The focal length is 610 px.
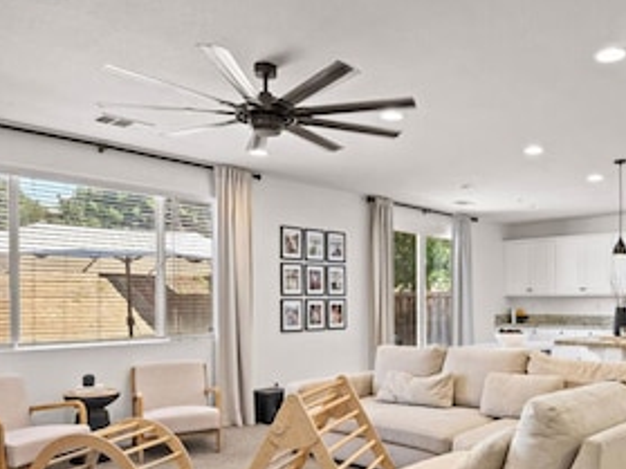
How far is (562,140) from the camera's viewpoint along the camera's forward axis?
16.2 ft

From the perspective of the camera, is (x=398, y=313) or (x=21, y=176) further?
(x=398, y=313)

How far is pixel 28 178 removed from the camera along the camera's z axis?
5.39 m

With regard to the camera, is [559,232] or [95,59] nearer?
[95,59]

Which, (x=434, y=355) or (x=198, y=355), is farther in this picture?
(x=198, y=355)

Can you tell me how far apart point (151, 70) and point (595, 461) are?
10.6 feet

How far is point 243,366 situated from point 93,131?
246 cm

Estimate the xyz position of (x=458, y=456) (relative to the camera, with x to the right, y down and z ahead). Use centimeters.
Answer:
(68, 103, 264)

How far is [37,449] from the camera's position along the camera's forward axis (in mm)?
4233

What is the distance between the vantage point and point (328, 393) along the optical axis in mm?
3897

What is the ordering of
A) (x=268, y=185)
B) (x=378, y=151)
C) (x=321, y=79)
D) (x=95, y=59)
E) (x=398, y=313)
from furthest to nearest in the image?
(x=398, y=313), (x=268, y=185), (x=378, y=151), (x=95, y=59), (x=321, y=79)

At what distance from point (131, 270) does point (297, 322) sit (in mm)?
1834

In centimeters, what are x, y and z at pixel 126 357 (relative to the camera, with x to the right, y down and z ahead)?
(-156, 112, 567)

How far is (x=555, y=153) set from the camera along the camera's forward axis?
211 inches

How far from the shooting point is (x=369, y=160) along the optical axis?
5.90 m

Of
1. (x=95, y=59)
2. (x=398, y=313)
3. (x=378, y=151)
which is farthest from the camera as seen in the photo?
(x=398, y=313)

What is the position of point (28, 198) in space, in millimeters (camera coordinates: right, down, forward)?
(-2142, -226, 5379)

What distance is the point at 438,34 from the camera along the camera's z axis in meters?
3.19

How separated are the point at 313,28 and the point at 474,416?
2.61m

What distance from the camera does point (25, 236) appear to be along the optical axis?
5327 mm

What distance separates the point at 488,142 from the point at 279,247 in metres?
2.61

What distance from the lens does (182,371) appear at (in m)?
5.61

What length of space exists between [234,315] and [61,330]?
58.1 inches
